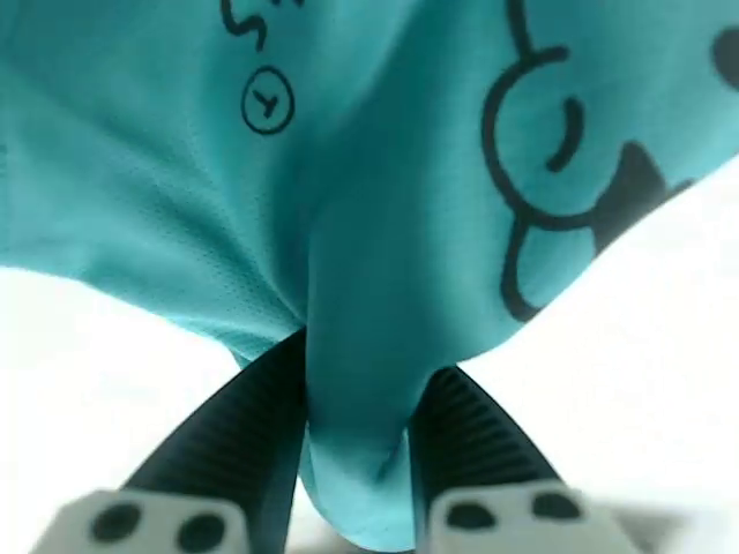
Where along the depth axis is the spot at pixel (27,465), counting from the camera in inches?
about 7.9 inches

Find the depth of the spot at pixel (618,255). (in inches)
about 6.2 inches

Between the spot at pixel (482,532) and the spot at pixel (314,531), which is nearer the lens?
the spot at pixel (482,532)

